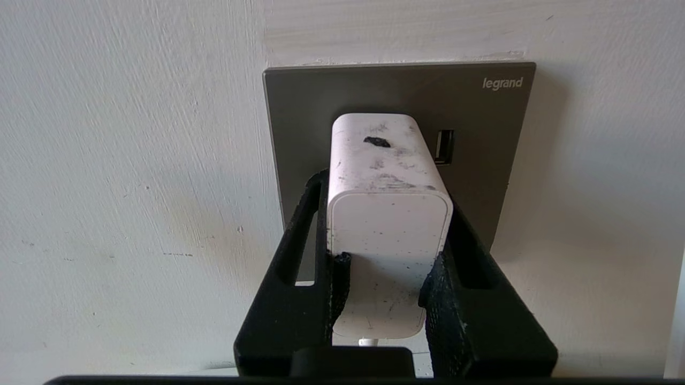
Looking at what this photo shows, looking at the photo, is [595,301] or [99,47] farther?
[595,301]

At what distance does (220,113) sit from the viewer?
133mm

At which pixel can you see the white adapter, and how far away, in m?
(387,213), 0.090 m

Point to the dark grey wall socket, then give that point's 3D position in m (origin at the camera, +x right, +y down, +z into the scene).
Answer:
(399, 91), at (0.020, -0.038, 0.125)

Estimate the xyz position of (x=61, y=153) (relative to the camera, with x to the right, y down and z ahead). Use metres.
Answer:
(-0.113, -0.018, 0.138)

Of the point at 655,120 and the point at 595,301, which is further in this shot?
the point at 595,301

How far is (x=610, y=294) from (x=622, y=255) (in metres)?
0.025

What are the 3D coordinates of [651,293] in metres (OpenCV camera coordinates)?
(0.163, 0.051, 0.184)

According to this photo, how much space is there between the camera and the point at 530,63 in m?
0.122

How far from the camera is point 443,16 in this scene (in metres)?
0.120

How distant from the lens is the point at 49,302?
0.561 ft

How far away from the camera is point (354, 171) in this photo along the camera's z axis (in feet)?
0.310

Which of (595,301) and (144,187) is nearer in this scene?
(144,187)

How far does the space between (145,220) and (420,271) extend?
12.2cm

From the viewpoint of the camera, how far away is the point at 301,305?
76 mm

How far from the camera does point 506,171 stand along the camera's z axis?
14.1 cm

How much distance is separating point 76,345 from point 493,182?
0.737ft

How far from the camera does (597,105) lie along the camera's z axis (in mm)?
137
